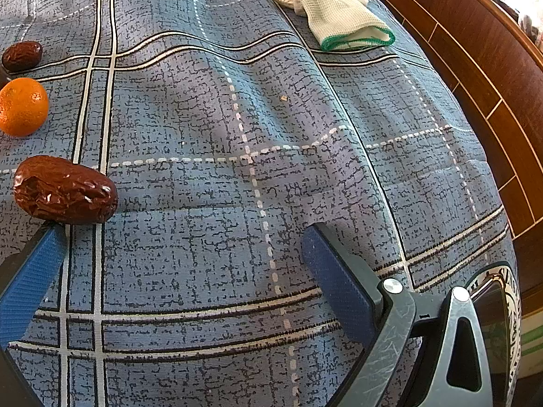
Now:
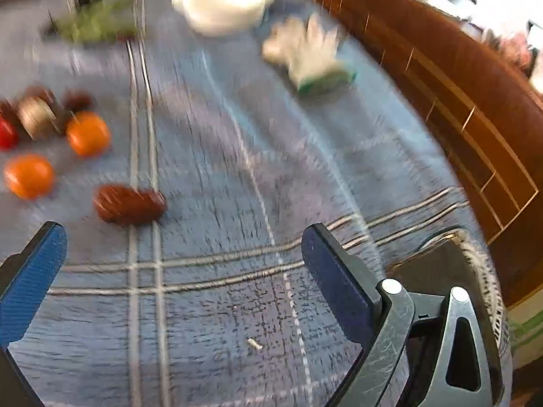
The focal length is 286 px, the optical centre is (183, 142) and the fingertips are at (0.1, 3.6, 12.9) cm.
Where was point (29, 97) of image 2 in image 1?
out of view
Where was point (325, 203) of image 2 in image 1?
[358, 225]
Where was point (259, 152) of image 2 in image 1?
[266, 137]
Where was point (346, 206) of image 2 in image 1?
[385, 231]
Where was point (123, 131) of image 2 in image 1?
[71, 99]
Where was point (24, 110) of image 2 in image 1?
out of view
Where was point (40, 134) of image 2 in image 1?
out of view
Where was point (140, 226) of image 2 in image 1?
[76, 253]
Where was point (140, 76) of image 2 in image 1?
[106, 24]
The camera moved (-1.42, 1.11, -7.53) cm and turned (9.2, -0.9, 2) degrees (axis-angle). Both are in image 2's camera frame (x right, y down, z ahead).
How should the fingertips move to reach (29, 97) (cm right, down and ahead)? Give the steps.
Match in image 1: out of view, so can't triangulate
Depth ≈ 24.8 cm
Right of the camera ≈ -15.1 cm
Down from the camera ≈ -4.4 cm
Offset = (right, down, depth) - fingertips = (-15.1, -4.4, 24.8) - (0.1, 3.6, 12.9) = (-15.2, -8.0, 11.9) cm
Would the fingertips close on that exact spot? no
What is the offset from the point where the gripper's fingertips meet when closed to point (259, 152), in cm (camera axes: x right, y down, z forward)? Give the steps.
Match in image 1: (266, 137)
Lens distortion: small
With the camera's turn undone = (266, 137) rotated by (-9.2, 0.9, -2) degrees = (272, 180)
Parallax in y = 180 - 152 = 28 px
Pixels from centre = 180 - 142 = 38 px
Depth = (focal length × move down - pixels from centre × move ahead) / parallax = (286 × 1.11 - 38 × (-7.53)) / 28 = (317.46 - (-286.14)) / 28 = 603.6 / 28 = 21.6 cm
Right of the camera ≈ 5.9 cm
Down from the camera ≈ 0.8 cm
Offset = (right, down, depth) - fingertips = (5.9, 0.8, 21.6) - (0.1, 3.6, 12.9) = (5.8, -2.8, 8.7) cm
Would the fingertips close on that exact spot? no
